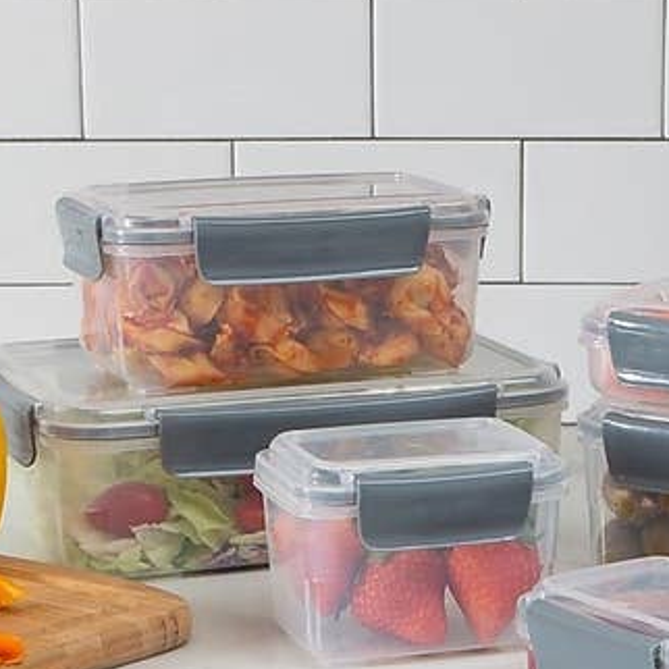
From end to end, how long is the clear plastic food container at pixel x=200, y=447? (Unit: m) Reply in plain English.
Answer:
It comes to about 0.25 m.
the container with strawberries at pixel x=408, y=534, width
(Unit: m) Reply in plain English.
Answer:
I'd say 0.12 m.
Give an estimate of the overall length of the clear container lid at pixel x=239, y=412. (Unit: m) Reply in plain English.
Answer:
It's about 0.25 m long.
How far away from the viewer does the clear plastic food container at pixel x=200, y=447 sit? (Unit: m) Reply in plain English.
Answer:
I'd estimate 1.44 m.
